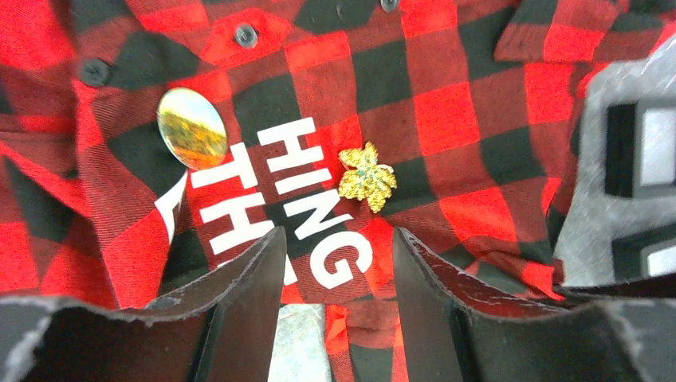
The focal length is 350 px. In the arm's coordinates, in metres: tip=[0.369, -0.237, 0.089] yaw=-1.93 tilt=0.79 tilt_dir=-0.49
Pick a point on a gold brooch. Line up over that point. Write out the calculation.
Gold brooch: at (369, 181)
Going straight down, the gripper lands at: (326, 213)
Offset right in the image ~ 0.028 m
Offset up in the image ~ 0.018 m
Image right, in the arm's axes = (cos(yaw), sin(yaw)) = (cos(-1.93), sin(-1.93)) = (-0.352, -0.936)
Image up, in the arm's axes = (-sin(yaw), cos(yaw)) = (0.936, -0.352)
Move = offset right * image right + offset up * image up = 0.028 * (-0.352, -0.936) + 0.018 * (0.936, -0.352) = (0.007, -0.033) m
Target = tip + move = (0.369, -0.237) + (0.007, -0.033) = (0.376, -0.270) m
Length of the move = sqrt(0.007**2 + (-0.033)**2) = 0.034 m
Already lined up (within 0.02 m)? 0.034 >= 0.02, so no
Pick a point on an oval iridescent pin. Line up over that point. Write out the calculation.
Oval iridescent pin: at (189, 118)
Going straight down, the gripper lands at: (326, 213)
Offset right in the image ~ -0.075 m
Offset up in the image ~ 0.055 m
Image right, in the arm's axes = (cos(yaw), sin(yaw)) = (cos(-1.93), sin(-1.93)) = (-0.352, -0.936)
Image up, in the arm's axes = (-sin(yaw), cos(yaw)) = (0.936, -0.352)
Move = offset right * image right + offset up * image up = -0.075 * (-0.352, -0.936) + 0.055 * (0.936, -0.352) = (0.078, 0.051) m
Target = tip + move = (0.369, -0.237) + (0.078, 0.051) = (0.447, -0.186) m
Length of the move = sqrt(0.078**2 + 0.051**2) = 0.093 m
Already lined up (within 0.02 m)? 0.093 >= 0.02, so no
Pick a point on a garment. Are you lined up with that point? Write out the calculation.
Garment: at (446, 79)
Going straight down, the gripper lands at: (326, 213)
Offset right in the image ~ 0.079 m
Offset up in the image ~ 0.082 m
Image right, in the arm's axes = (cos(yaw), sin(yaw)) = (cos(-1.93), sin(-1.93)) = (-0.352, -0.936)
Image up, in the arm's axes = (-sin(yaw), cos(yaw)) = (0.936, -0.352)
Move = offset right * image right + offset up * image up = 0.079 * (-0.352, -0.936) + 0.082 * (0.936, -0.352) = (0.049, -0.103) m
Target = tip + move = (0.369, -0.237) + (0.049, -0.103) = (0.418, -0.340) m
Length of the move = sqrt(0.049**2 + (-0.103)**2) = 0.114 m
Lined up (within 0.02 m)? 0.114 >= 0.02, so no
